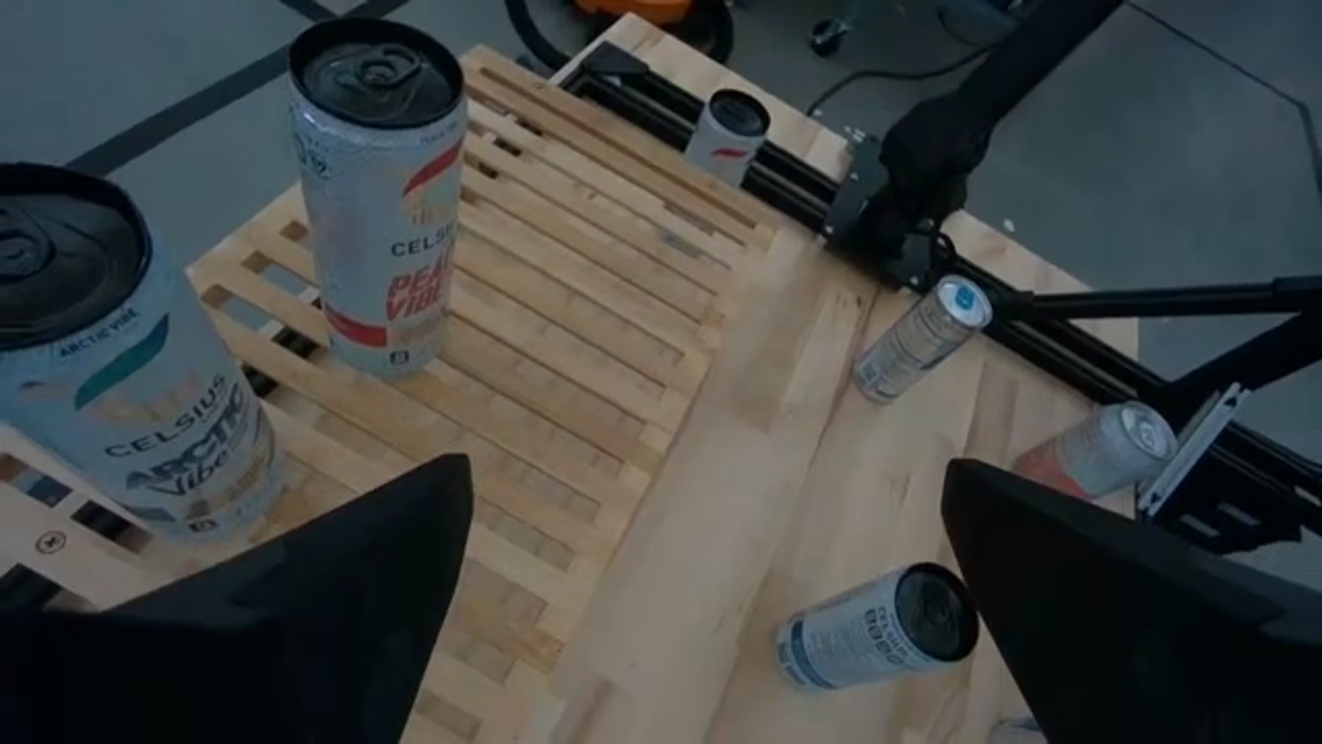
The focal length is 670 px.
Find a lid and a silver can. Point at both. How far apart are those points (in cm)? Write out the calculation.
Lid: at (75, 246), depth ≈ 16.0 cm
Silver can: at (942, 321), depth ≈ 55.5 cm
Difference across the image ≈ 37.4 cm
Depth difference = 55.5 - 16.0 = 39.5 cm
Distance = √(difference across the image² + depth difference²) = √(37.4² + 39.5²) = 54.4 cm
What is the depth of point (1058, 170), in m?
2.712
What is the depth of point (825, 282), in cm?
71.4
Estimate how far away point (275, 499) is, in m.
0.284
